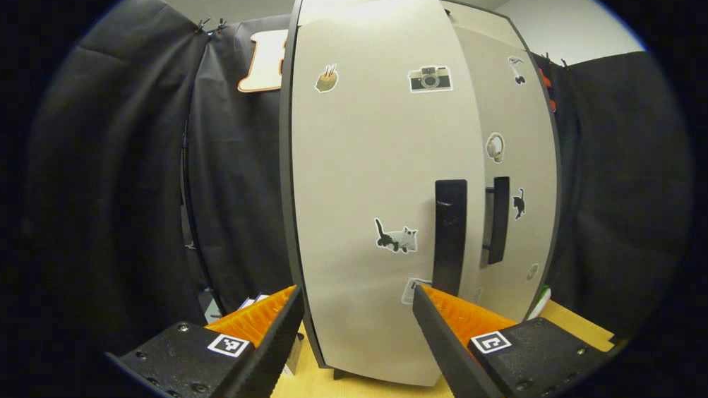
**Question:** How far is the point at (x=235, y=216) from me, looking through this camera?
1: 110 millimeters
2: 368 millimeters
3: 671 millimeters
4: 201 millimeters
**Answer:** 3: 671 millimeters

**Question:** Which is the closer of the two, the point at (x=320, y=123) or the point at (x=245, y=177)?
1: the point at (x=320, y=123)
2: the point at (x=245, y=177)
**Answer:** 1: the point at (x=320, y=123)

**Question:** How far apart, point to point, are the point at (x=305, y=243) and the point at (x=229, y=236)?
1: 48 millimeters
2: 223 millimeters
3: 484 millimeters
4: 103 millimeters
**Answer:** 3: 484 millimeters

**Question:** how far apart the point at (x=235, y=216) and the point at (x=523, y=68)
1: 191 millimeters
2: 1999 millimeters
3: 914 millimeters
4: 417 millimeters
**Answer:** 3: 914 millimeters

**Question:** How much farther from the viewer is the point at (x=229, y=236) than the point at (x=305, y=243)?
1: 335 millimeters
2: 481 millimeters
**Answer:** 1: 335 millimeters

